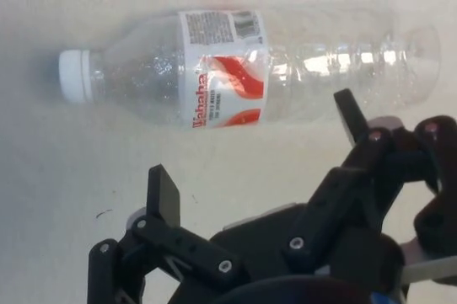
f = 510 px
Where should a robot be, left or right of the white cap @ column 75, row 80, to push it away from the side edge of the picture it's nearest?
left
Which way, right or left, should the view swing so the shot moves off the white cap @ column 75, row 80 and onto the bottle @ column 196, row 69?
right
